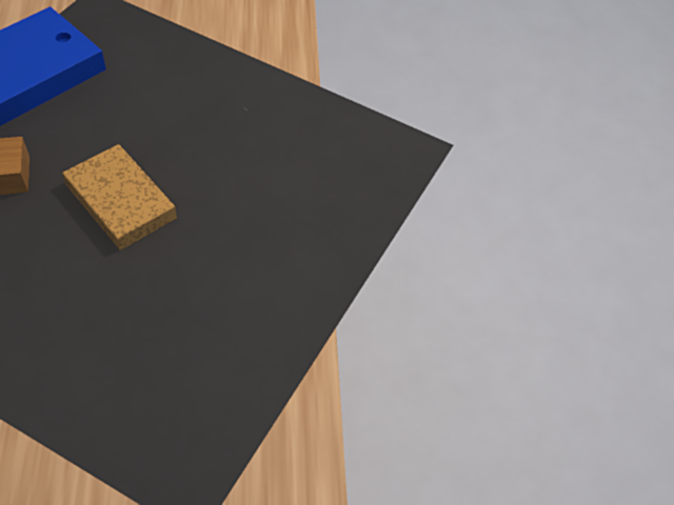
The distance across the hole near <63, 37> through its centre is 1.3 cm.
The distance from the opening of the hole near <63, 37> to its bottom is 0.7 cm.
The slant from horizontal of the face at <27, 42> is 0°.
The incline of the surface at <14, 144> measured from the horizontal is 0°.
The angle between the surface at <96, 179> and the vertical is 90°.
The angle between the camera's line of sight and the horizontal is 55°.
